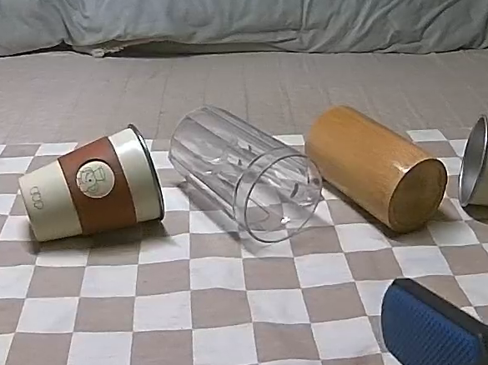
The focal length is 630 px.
Sliding the checkered cloth at [170, 337] straight sideways out of the frame, which way is the shorter trip, right or left?
=> left
Assuming grippers parked at each side edge of the image and the closer one picks things up, will the right gripper pick up the checkered cloth at [170, 337]?
=> no
